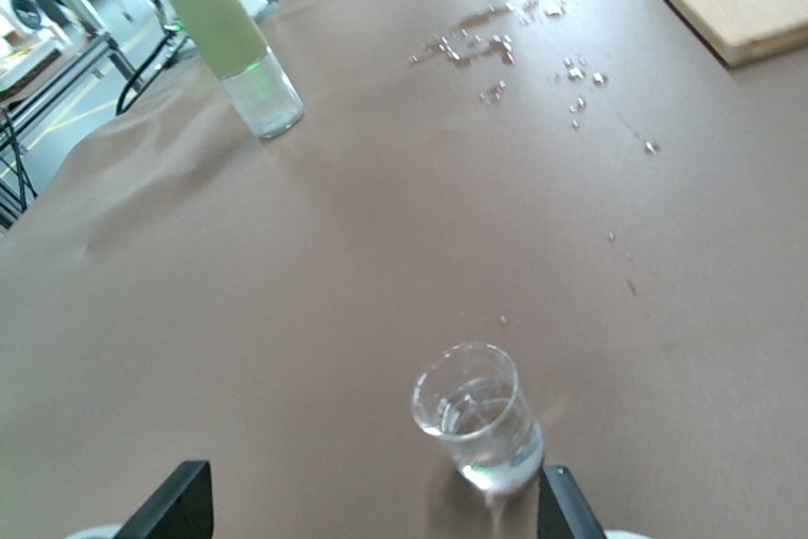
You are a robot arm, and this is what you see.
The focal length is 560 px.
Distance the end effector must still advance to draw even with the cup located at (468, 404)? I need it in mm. The cup located at (468, 404): 133 mm.
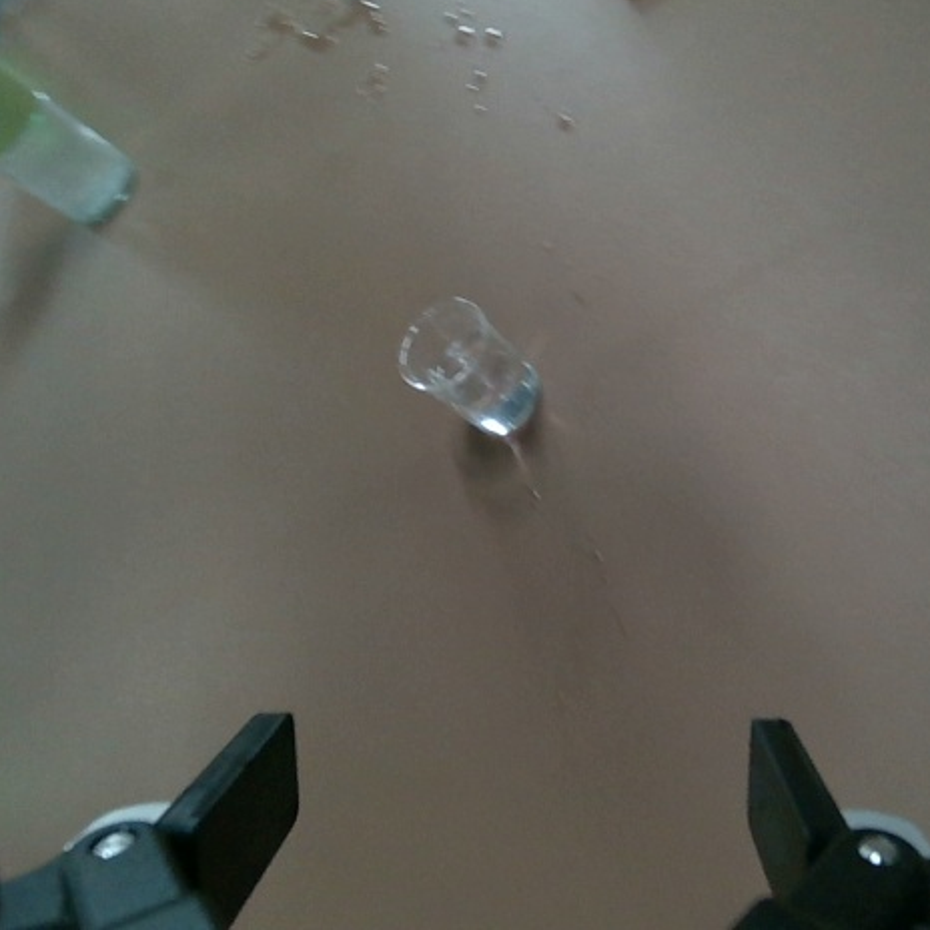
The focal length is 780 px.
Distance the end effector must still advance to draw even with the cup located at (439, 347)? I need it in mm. The cup located at (439, 347): 289 mm.
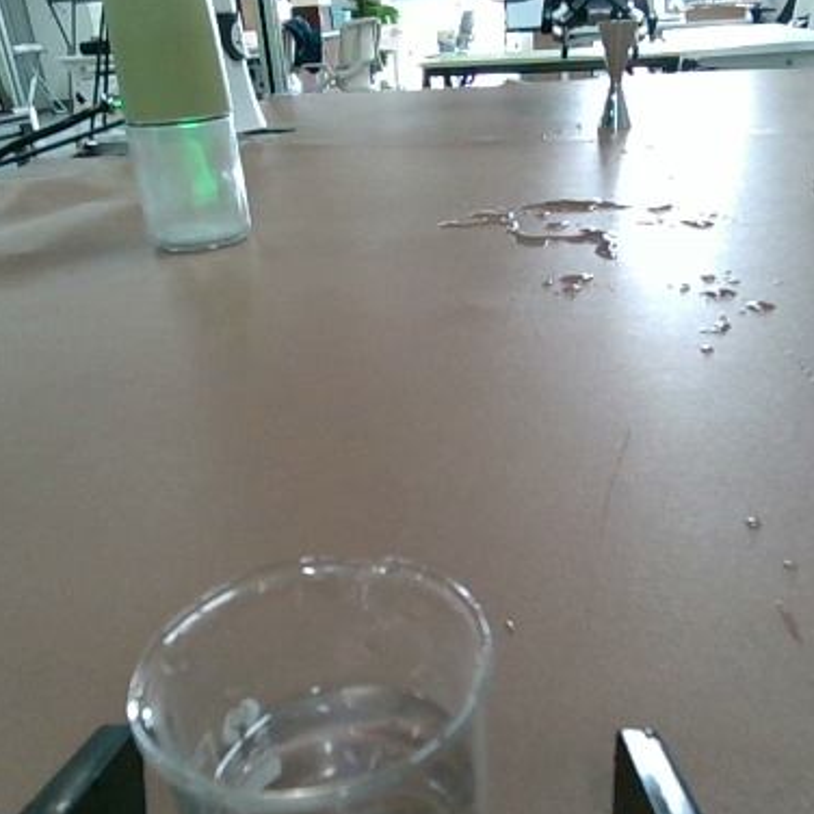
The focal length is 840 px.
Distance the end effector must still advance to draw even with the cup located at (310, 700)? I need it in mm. The cup located at (310, 700): 19 mm.
